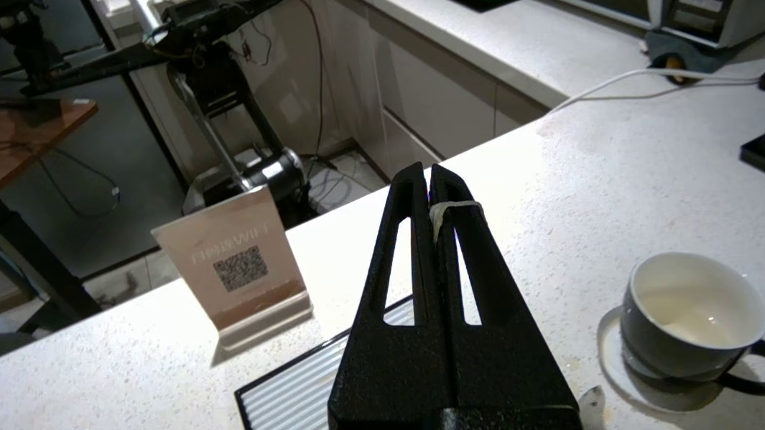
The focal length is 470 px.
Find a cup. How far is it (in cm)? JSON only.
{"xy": [692, 316], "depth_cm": 37.2}
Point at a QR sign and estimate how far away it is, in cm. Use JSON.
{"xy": [236, 270], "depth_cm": 45.2}
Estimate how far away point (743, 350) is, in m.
0.327
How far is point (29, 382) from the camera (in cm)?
47.9
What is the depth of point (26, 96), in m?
1.070
